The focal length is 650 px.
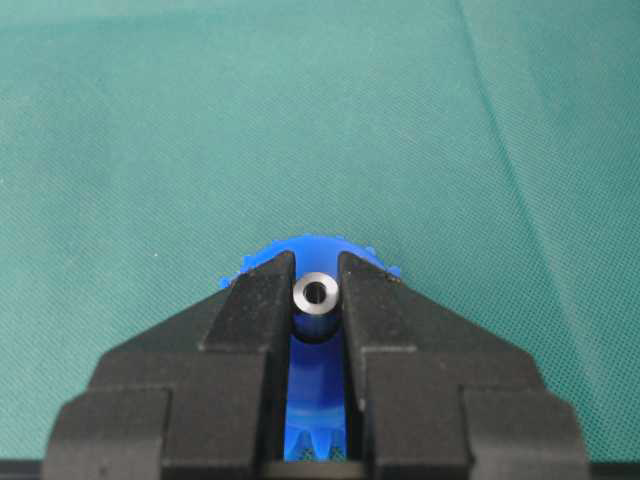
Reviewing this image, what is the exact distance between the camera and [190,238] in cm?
22.9

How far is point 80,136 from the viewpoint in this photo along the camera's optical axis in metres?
0.248

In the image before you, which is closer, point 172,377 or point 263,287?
point 172,377

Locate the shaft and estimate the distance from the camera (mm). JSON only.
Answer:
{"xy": [315, 295], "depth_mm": 146}

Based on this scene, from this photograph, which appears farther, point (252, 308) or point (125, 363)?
point (252, 308)

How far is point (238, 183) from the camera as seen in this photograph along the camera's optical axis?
239mm

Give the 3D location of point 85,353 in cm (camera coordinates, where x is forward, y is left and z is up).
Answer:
(21.1, 7.5, -3.4)

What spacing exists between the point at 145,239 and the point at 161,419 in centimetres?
15.7

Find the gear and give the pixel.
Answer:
(299, 248)

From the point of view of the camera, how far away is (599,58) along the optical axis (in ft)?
0.865

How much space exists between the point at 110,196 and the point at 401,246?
0.350 feet

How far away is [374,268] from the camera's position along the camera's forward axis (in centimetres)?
13.7

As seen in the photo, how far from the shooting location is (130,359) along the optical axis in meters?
0.091

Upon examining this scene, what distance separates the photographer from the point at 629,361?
20.9 centimetres

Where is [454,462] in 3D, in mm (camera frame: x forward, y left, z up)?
(79, -17, -26)

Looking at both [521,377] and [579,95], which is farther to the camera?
[579,95]

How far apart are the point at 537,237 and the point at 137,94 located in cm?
16.1

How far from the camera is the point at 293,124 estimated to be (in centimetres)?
25.0

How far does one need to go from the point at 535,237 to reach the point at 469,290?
0.032 m
